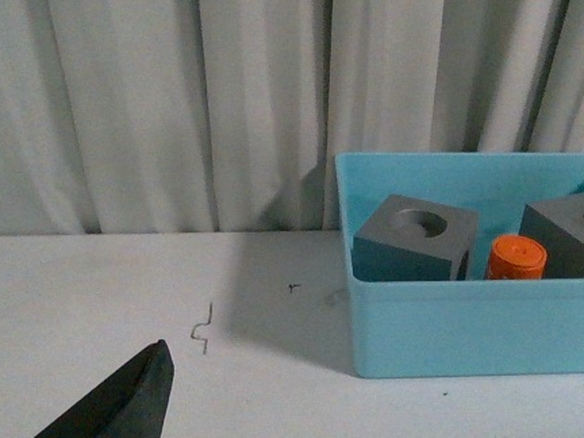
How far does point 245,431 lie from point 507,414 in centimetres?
19.7

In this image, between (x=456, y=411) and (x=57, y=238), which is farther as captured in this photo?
(x=57, y=238)

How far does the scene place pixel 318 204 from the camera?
61.9cm

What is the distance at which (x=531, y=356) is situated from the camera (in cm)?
41.1

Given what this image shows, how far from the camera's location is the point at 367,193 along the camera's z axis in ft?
1.93

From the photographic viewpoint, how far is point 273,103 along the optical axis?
1.800ft

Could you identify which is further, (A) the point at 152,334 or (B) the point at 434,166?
(B) the point at 434,166

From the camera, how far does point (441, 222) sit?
0.47 m

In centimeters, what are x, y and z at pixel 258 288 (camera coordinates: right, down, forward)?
(-3.2, 7.0, 54.0)

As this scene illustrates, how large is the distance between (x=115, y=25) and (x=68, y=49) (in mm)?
52

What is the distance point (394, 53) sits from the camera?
1.676 feet

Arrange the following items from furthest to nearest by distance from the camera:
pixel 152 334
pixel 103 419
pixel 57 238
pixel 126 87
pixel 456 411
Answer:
pixel 57 238 > pixel 126 87 > pixel 152 334 > pixel 456 411 > pixel 103 419

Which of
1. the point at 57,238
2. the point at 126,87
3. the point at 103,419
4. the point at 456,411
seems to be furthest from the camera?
the point at 57,238

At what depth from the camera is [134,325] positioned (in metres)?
0.50

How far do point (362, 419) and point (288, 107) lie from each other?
310 mm

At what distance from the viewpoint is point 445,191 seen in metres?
0.59

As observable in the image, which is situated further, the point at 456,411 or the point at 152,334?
the point at 152,334

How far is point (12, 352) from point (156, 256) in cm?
16.9

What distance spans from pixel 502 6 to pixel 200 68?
298 millimetres

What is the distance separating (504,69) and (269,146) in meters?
0.25

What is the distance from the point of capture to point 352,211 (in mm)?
599

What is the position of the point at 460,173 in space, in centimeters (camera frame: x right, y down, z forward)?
(18.3, -4.9, 57.6)

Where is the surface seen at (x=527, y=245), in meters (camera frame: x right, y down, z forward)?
(0.202, 0.023, 0.448)
